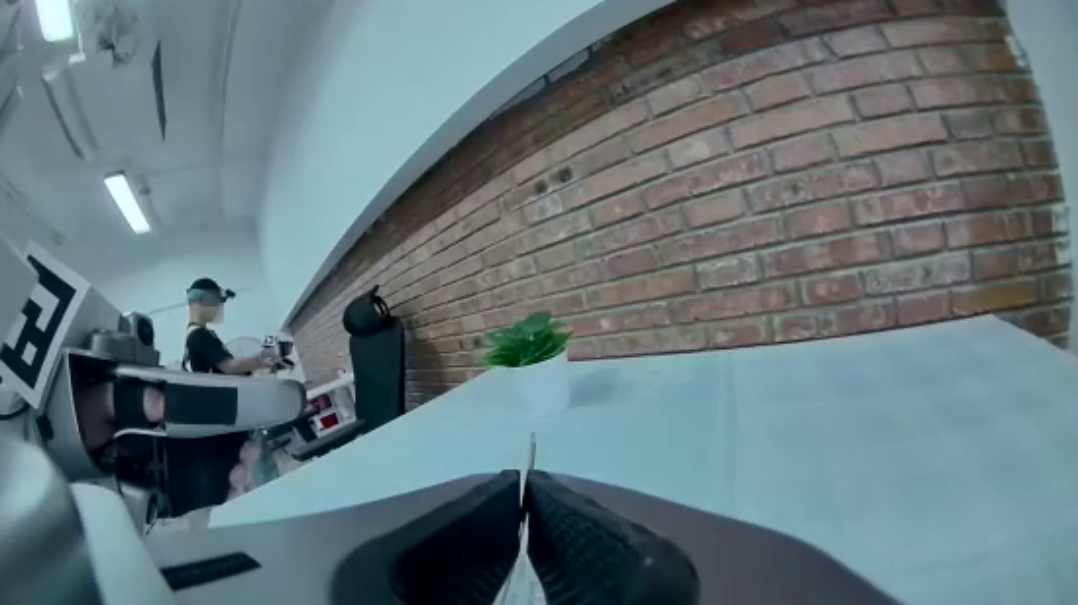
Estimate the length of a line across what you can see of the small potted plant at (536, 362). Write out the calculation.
True span ≈ 13.1 cm
Opposite edges: (485, 361), (566, 364)
Span in pixels = √((566 - 485)² + (364 - 361)²) = 81 px
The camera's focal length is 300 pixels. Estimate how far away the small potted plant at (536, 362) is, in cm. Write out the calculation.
Distance = focal length × true span / span in pixels = 300 × 13.1 / 81 = 48.5 cm
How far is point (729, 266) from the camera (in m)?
0.481
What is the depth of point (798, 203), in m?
0.382
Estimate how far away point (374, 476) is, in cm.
39.7
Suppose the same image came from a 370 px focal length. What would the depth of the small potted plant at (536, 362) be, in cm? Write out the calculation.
Distance = focal length × true span / span in pixels = 370 × 13.1 / 81 = 59.8 cm
